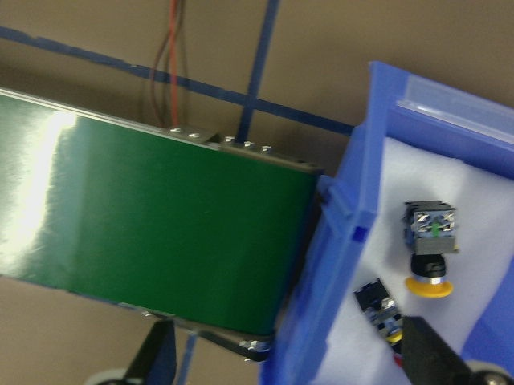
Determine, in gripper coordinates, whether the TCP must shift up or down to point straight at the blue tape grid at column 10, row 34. up
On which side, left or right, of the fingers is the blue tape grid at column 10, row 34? left
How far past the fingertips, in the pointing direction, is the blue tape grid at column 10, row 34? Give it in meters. 0.188 m
